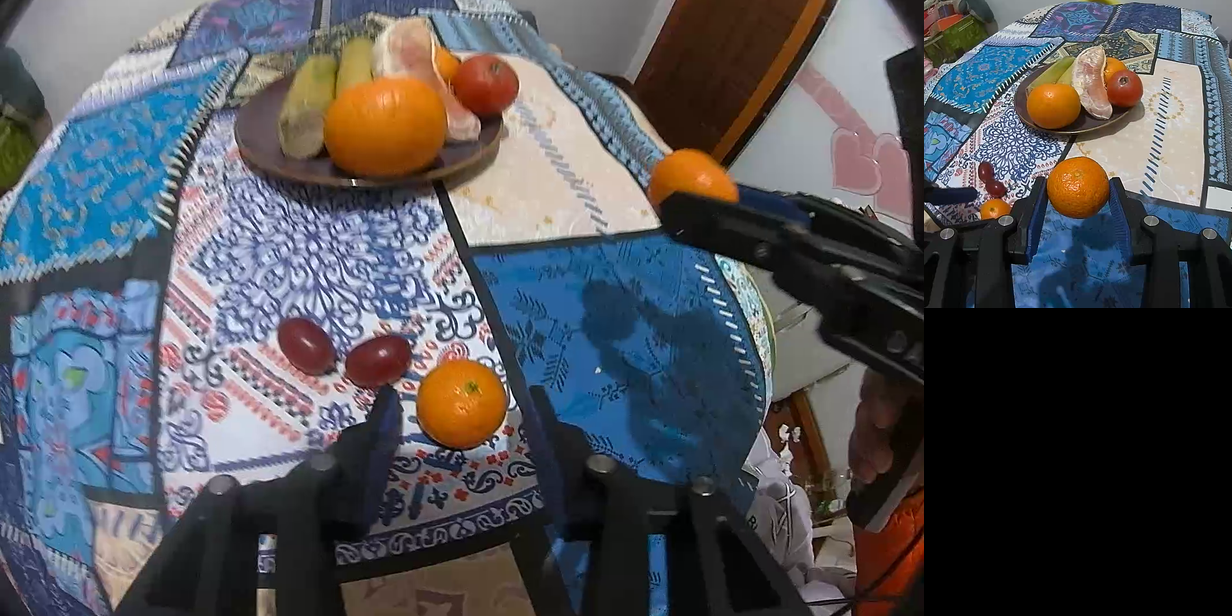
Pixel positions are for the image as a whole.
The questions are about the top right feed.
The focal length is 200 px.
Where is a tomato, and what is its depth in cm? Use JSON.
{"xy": [1124, 88], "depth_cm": 23.3}
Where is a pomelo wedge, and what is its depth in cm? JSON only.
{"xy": [1093, 83], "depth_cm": 26.4}
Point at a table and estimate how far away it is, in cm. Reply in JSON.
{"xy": [1178, 128], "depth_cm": 24.1}
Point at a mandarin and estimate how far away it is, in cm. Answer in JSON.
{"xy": [1078, 186], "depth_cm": 10.6}
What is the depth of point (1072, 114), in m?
0.235
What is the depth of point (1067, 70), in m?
0.300
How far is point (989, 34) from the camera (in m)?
1.525
